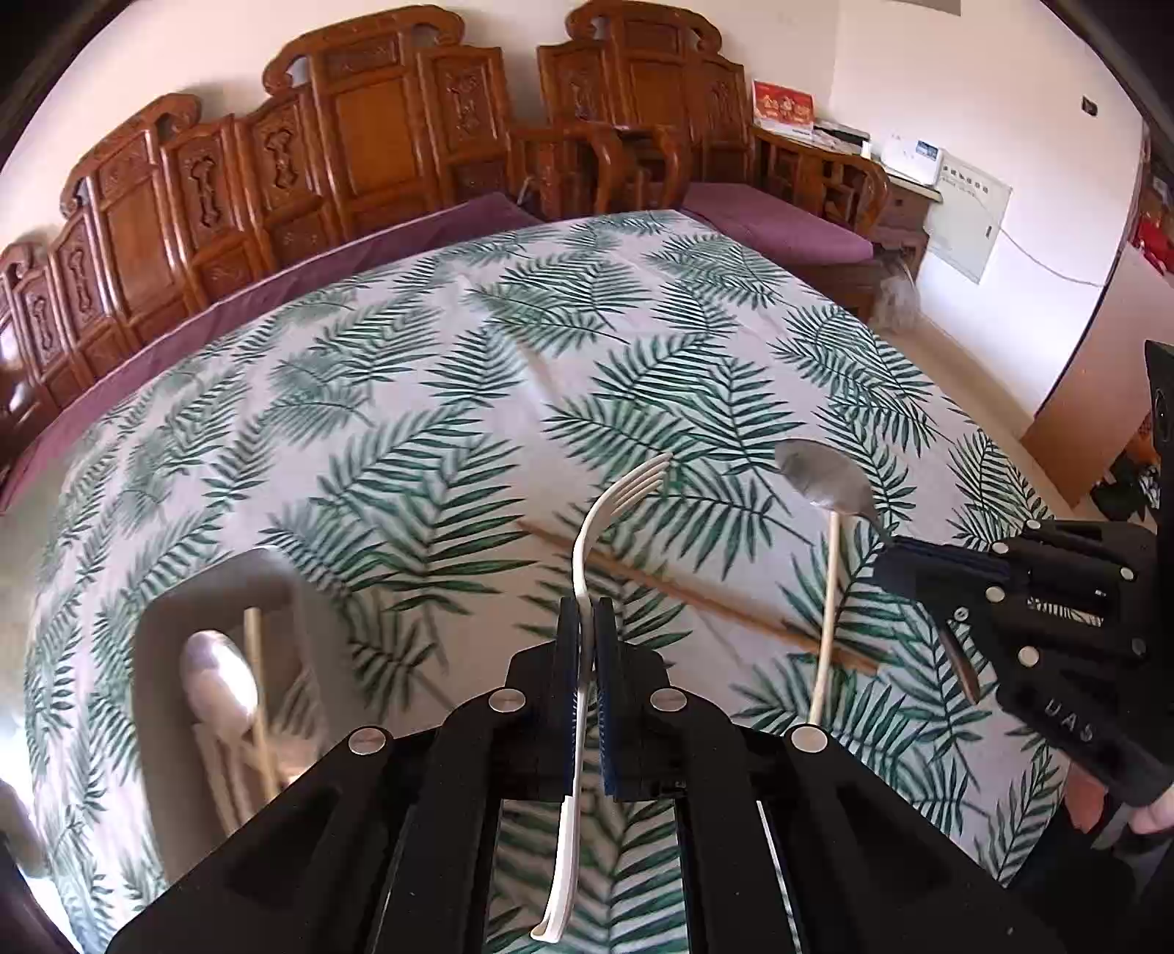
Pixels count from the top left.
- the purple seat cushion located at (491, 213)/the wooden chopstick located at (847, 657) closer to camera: the wooden chopstick
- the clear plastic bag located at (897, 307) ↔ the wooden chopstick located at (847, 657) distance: 166.4 centimetres
